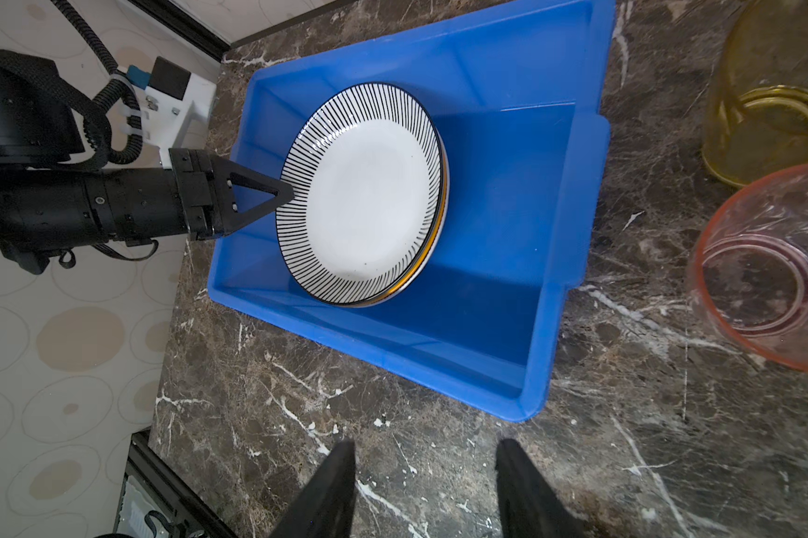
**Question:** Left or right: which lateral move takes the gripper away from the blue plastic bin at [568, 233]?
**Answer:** left

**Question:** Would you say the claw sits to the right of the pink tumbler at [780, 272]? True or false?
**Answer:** False

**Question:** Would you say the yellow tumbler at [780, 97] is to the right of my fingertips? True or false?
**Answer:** True

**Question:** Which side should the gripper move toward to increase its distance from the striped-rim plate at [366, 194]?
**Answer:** right

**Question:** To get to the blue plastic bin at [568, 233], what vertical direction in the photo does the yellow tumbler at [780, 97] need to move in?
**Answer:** down

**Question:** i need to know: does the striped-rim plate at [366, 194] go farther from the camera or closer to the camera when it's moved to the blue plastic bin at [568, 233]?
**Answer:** closer

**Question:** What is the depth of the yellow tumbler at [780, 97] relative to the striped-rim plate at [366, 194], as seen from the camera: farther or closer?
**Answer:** closer

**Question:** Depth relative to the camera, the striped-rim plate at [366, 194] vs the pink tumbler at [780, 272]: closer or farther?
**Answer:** farther

